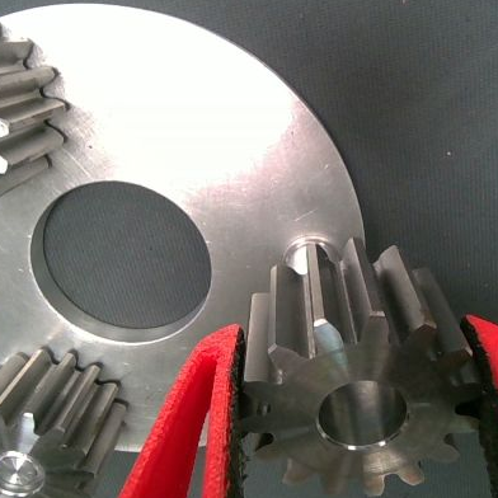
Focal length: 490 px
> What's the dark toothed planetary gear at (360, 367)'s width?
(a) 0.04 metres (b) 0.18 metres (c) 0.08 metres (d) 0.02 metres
a
